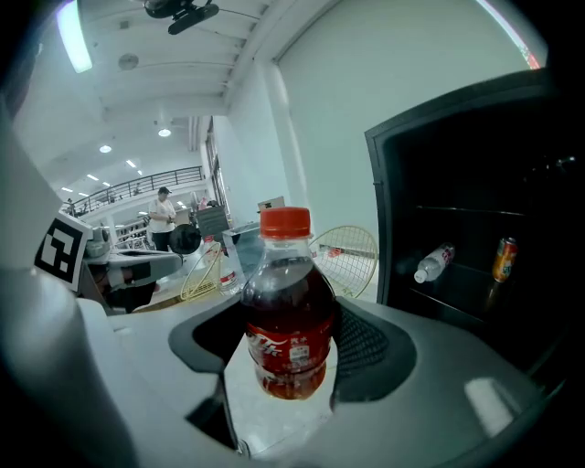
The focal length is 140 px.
- the point at (x=296, y=154) farther than the point at (x=361, y=126) by: 464 millimeters.
